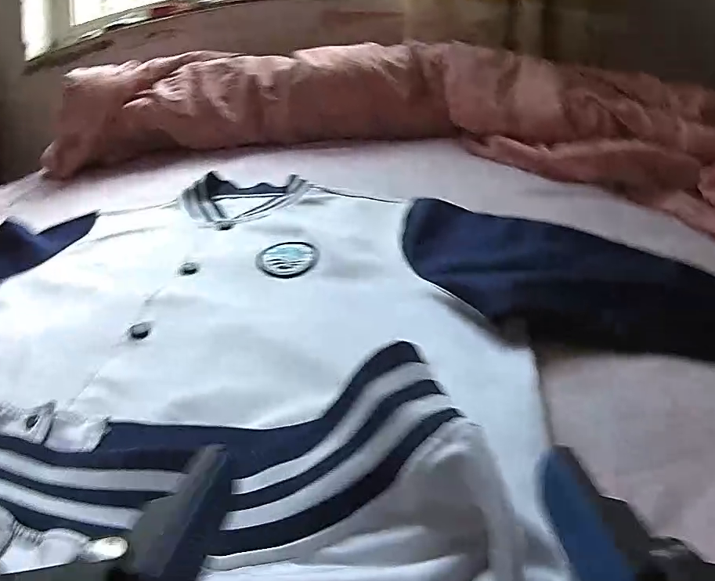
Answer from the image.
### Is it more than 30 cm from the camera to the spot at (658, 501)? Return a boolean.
False

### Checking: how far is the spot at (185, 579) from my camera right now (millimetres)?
71 mm.

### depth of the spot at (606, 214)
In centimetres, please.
57.5 cm.

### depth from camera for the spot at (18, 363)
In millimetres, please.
320 mm.

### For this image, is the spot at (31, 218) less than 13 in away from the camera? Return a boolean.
False

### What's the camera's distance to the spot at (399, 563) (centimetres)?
17.0 cm.

